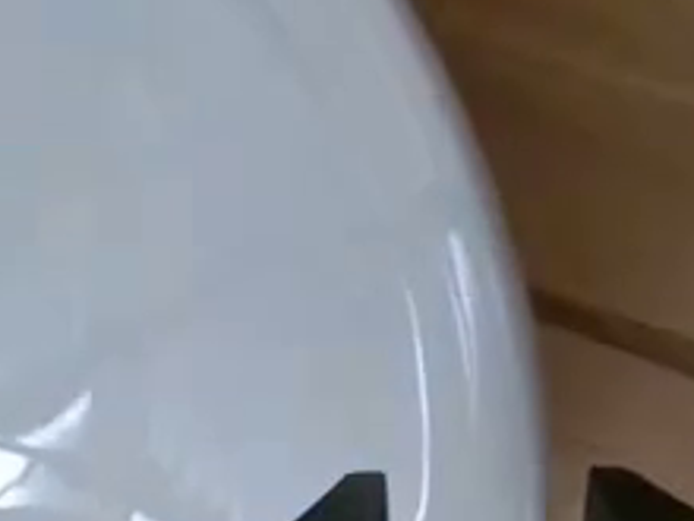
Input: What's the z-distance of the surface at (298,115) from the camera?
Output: 156 mm
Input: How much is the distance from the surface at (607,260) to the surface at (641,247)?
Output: 6 mm
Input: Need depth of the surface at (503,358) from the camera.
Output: 143 mm
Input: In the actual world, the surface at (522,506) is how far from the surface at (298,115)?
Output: 67 mm
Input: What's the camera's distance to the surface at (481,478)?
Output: 152 mm
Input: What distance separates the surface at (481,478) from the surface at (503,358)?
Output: 21 mm
